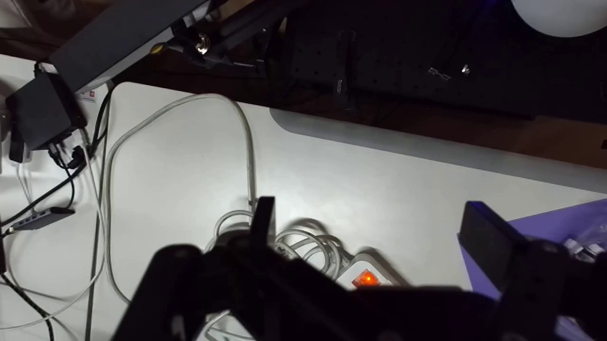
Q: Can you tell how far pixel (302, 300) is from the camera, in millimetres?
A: About 83 millimetres
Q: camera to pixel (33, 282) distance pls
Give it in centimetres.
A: About 75.2 centimetres
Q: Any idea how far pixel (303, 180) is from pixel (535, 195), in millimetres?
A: About 359 millimetres
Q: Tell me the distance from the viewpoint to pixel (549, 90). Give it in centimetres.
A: About 51.2 centimetres
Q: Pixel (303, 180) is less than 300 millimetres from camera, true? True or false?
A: False
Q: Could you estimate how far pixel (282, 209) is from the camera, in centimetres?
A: About 61.5 centimetres
